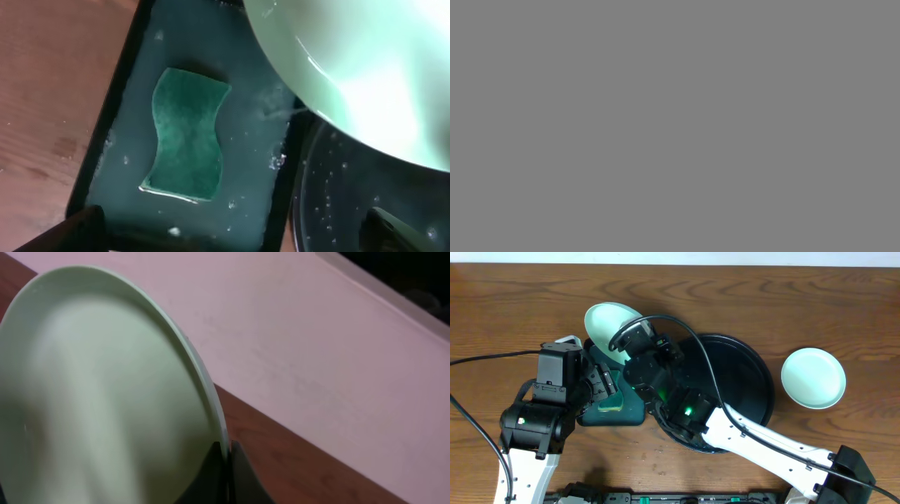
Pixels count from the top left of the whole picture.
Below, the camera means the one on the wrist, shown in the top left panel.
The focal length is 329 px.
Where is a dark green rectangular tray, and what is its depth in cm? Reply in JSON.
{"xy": [127, 100], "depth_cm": 31.9}
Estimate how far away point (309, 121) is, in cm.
35.2
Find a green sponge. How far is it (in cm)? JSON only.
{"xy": [187, 133], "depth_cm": 30.4}
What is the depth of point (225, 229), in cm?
32.2
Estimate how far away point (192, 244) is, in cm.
31.3
